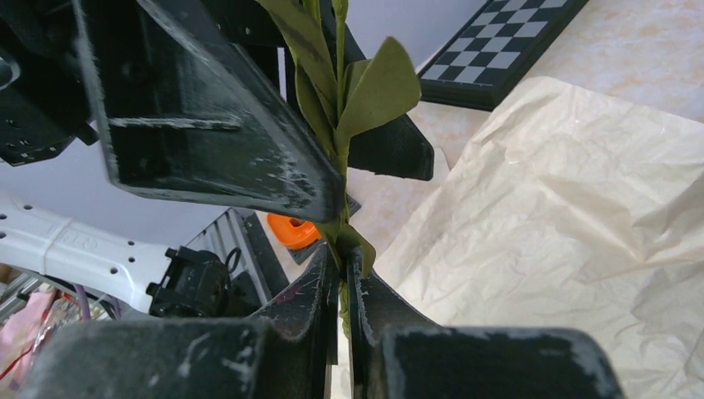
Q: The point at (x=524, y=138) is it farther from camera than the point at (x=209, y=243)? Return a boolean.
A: False
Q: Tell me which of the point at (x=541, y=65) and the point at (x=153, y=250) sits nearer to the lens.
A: The point at (x=153, y=250), I think.
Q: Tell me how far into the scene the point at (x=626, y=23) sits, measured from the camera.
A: The point at (x=626, y=23) sits about 49.7cm away.
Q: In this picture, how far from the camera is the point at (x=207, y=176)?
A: Its depth is about 11.3cm.
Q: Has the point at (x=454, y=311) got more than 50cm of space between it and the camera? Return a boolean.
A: False
